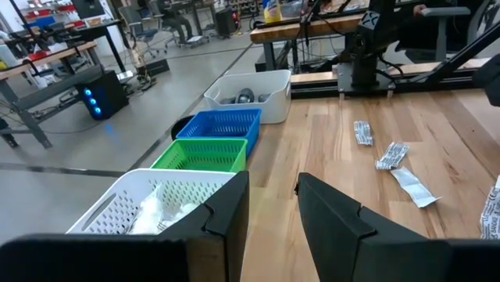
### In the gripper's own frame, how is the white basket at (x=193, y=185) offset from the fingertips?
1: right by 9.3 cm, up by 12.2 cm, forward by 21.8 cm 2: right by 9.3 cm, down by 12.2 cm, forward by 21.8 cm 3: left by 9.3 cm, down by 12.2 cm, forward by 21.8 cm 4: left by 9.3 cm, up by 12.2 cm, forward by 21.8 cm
3

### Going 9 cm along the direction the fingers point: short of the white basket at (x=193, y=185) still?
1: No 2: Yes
2

